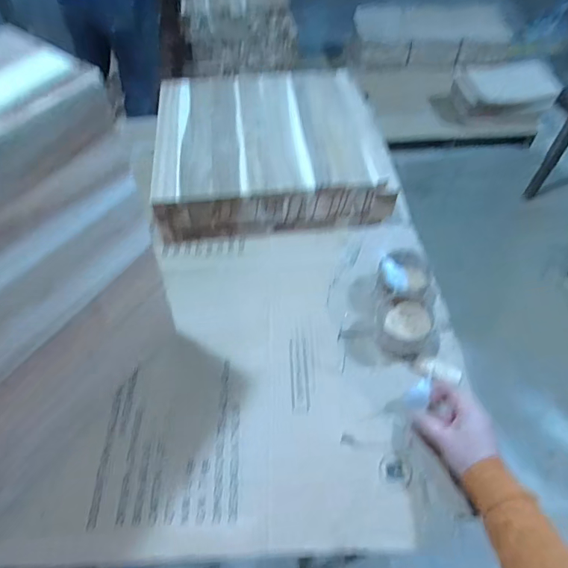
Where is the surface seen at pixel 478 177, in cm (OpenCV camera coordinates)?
(90.5, -49.8, 198.4)

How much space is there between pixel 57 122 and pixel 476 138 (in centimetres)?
225.8

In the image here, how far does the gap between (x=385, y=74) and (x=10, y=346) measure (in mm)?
2368

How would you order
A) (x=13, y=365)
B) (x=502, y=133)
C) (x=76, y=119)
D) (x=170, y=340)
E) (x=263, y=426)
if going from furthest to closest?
(x=502, y=133) > (x=170, y=340) > (x=263, y=426) > (x=13, y=365) > (x=76, y=119)

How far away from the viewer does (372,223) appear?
790 mm

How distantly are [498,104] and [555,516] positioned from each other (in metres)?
1.736

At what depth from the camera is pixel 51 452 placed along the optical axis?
1.664 ft

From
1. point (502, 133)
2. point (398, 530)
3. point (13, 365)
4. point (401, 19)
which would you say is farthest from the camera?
point (401, 19)

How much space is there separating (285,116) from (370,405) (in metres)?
0.552

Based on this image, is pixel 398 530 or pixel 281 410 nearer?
pixel 398 530

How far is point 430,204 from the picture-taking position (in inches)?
79.44

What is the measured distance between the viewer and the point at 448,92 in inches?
82.55

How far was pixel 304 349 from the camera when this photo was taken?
0.616 meters

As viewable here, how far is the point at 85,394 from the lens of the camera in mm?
521

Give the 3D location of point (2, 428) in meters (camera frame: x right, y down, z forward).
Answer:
(-0.283, 0.145, 0.427)

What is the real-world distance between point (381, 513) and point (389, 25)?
8.435 feet

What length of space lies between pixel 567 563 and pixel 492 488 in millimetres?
88

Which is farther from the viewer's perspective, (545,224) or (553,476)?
(545,224)

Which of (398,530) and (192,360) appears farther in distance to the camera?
(192,360)

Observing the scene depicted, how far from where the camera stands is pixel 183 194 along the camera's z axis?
0.688 metres

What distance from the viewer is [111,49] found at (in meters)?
1.455

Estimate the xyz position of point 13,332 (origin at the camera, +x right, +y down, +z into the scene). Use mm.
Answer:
(-236, 42, 370)

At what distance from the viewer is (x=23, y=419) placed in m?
0.448
